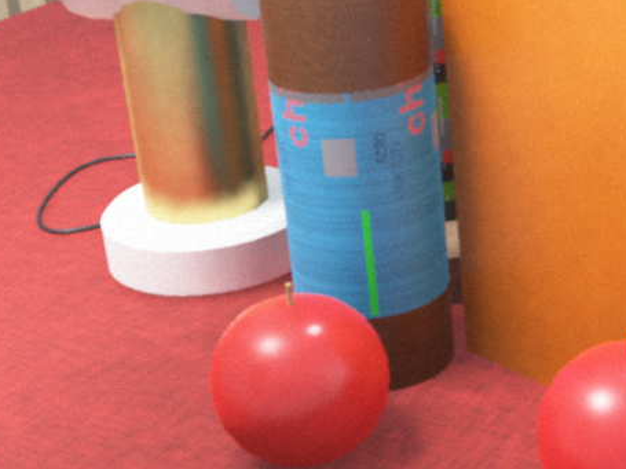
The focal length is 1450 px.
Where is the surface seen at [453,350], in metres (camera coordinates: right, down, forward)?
(0.069, 0.057, 0.716)

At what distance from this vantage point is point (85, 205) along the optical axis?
963 millimetres

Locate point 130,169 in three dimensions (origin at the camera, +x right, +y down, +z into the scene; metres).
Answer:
(-0.128, -0.045, 1.018)

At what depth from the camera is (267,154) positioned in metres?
1.02

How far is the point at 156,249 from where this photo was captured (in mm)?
801

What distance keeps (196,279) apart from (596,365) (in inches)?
12.03

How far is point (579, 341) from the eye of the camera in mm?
651

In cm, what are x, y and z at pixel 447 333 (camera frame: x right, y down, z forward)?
(6.6, 4.8, 70.4)

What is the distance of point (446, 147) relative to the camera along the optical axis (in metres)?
0.79

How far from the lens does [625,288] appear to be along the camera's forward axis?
61.6cm

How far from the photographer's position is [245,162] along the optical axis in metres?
0.82

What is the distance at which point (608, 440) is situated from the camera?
1.743ft

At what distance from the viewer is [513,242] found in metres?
0.67
